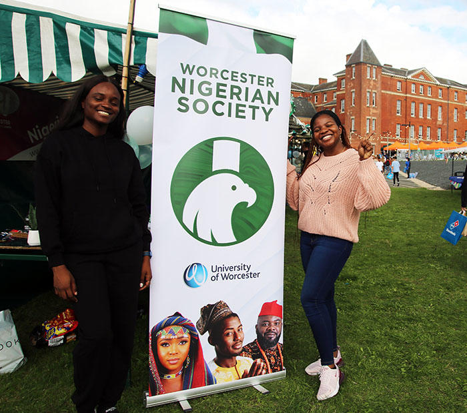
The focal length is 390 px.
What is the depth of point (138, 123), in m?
2.998
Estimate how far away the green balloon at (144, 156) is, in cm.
335.2
